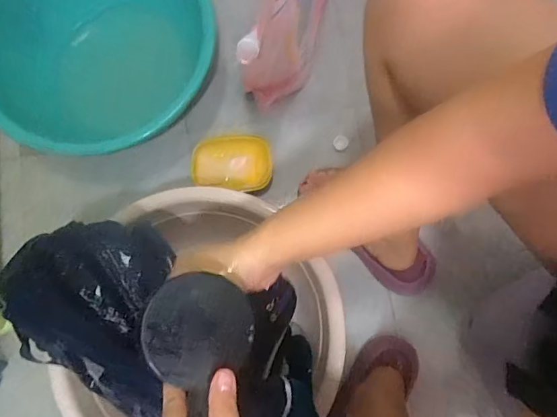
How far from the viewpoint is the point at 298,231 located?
37.4 centimetres

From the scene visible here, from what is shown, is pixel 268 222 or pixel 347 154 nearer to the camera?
pixel 268 222

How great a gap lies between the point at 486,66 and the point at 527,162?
5.42 inches

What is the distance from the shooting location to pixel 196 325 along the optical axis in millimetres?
341

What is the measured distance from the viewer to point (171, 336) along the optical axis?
331mm

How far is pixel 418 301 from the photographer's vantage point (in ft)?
2.444

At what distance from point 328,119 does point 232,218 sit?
26.7 centimetres

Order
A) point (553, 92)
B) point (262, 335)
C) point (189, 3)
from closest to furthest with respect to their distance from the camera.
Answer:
point (553, 92) → point (262, 335) → point (189, 3)

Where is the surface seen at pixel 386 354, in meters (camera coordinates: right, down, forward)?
(0.165, 0.224, 0.690)

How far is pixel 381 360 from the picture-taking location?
68.6 centimetres

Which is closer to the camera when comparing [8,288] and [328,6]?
[8,288]

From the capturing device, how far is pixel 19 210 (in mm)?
796

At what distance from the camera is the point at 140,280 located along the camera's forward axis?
485 millimetres

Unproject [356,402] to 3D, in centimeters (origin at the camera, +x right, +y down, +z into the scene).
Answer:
(10.9, 27.1, 62.9)

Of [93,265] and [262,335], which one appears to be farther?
[262,335]

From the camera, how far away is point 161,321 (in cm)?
33.1

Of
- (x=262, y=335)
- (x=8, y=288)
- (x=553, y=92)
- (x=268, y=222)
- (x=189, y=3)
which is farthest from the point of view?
(x=189, y=3)

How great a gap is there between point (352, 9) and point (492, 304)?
571 millimetres

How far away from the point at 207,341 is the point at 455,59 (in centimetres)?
32.5

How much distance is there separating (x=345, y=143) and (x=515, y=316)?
37.3 cm

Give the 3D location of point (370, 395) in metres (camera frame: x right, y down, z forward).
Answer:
(0.129, 0.262, 0.632)

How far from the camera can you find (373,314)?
2.479 ft

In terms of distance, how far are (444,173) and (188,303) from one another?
213 millimetres
